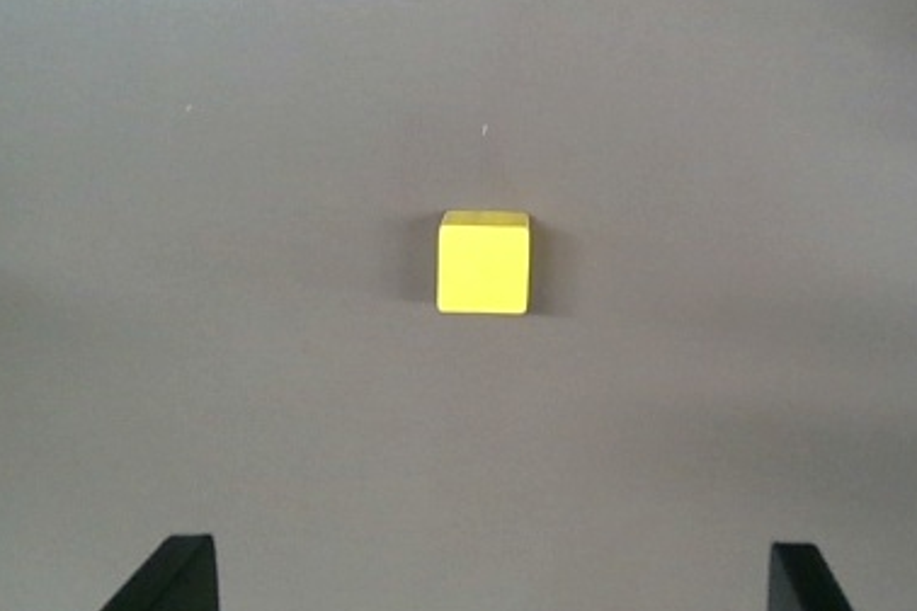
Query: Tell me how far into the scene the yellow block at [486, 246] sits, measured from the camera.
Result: 51.5 centimeters
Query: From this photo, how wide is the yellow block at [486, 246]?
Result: 4.9 centimeters
